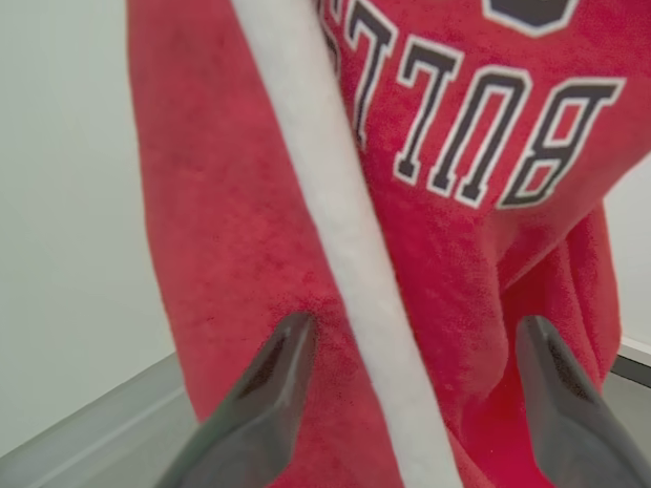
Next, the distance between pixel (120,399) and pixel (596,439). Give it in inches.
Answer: 31.5 inches
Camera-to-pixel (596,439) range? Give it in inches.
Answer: 2.6 inches
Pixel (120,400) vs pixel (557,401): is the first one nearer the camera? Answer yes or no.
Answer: No
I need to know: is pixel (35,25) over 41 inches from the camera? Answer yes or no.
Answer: No
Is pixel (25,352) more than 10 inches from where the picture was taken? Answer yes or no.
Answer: Yes
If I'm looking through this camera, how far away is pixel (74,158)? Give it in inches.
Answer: 26.9 inches
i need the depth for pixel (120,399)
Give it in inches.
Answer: 30.3 inches
